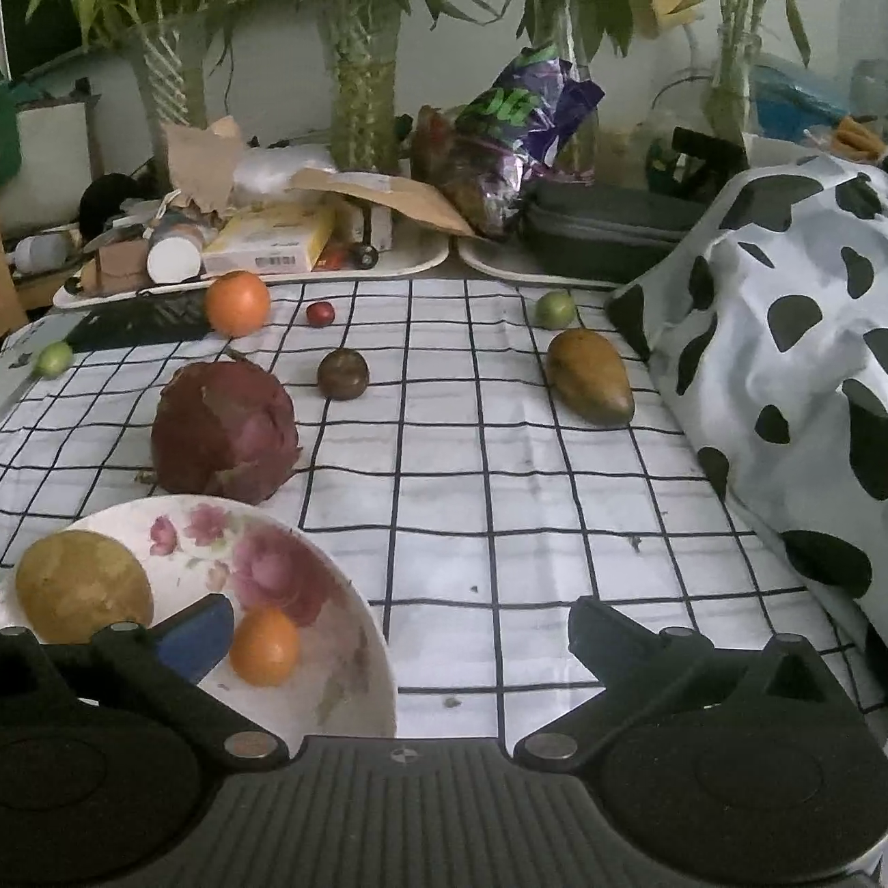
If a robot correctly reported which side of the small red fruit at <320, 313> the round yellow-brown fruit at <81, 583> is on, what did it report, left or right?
Left.
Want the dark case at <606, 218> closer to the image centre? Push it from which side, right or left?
Right.
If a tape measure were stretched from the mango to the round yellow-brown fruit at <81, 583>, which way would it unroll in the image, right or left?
Left.
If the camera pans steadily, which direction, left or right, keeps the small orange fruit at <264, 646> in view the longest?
Left.
